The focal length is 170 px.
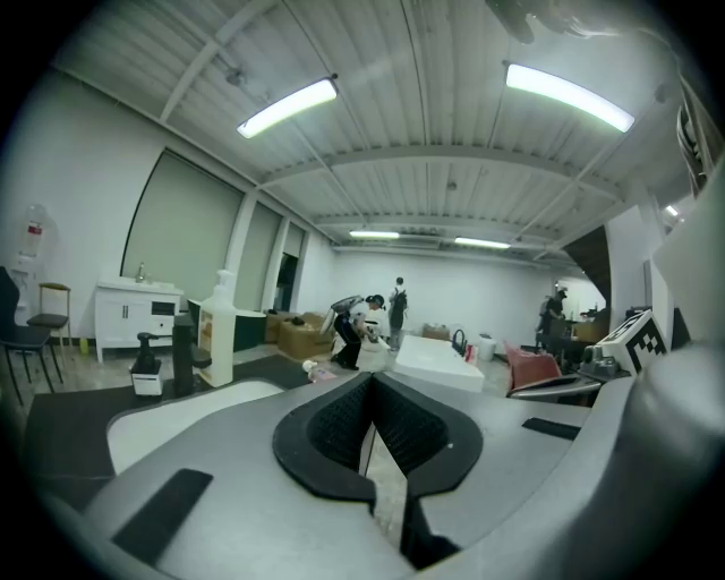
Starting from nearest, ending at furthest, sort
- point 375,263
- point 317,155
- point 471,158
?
point 471,158 → point 317,155 → point 375,263

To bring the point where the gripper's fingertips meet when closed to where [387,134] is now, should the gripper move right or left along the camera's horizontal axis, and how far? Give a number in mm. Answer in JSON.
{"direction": "right", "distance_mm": 246}

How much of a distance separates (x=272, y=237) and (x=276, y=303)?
1589 mm

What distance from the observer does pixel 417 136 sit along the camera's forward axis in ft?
5.093

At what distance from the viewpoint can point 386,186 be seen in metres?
2.611

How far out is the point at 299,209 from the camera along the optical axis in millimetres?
3485

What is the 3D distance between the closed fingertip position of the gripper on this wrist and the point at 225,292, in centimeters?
46.2

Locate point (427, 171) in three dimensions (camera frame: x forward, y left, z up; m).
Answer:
(2.090, -0.876, 1.697)

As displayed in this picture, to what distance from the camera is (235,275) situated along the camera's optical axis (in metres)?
2.530

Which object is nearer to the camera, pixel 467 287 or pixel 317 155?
pixel 317 155

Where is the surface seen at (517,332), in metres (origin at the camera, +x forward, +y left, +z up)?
(3.664, -4.046, -1.137)

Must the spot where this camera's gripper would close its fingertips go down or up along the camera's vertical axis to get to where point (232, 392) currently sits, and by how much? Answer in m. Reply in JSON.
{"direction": "down", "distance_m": 0.213}

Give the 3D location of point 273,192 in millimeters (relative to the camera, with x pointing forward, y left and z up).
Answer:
(2756, 1750, 1860)

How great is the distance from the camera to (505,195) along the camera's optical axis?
82.29 inches

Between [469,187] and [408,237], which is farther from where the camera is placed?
[408,237]

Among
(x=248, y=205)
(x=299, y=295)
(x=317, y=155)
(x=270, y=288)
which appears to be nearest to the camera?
(x=317, y=155)

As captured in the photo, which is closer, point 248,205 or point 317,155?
point 317,155

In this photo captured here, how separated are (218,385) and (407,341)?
2.209 meters

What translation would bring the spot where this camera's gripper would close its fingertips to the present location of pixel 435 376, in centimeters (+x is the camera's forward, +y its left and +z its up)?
(115.2, -55.8, -65.5)

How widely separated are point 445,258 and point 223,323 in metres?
4.893

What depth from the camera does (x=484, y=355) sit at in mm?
3434

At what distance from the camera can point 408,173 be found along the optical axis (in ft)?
7.351

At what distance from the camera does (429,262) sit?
4538mm

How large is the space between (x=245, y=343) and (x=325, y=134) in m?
3.095

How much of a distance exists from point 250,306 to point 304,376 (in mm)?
3247

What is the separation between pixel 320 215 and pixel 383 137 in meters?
2.700

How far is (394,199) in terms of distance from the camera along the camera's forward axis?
2.985 metres
